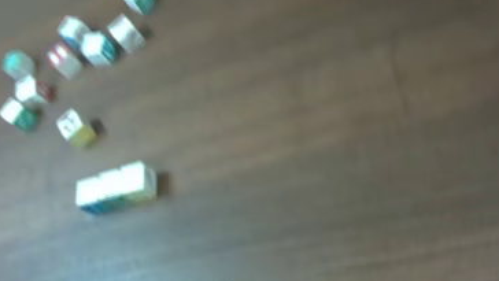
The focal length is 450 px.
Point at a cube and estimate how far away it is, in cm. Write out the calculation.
Location: (77, 130)
Edges: (61, 115), (89, 143)
Size in the image = √((89 − 61)² + (143 − 115)²) = 40 px
True size ≈ 5.2 cm
Distance from the camera = focal length × true size / size in the image = 450 × 5.2 / 40 = 58.5 cm
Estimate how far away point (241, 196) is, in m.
0.46
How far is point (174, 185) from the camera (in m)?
0.50
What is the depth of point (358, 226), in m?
0.40
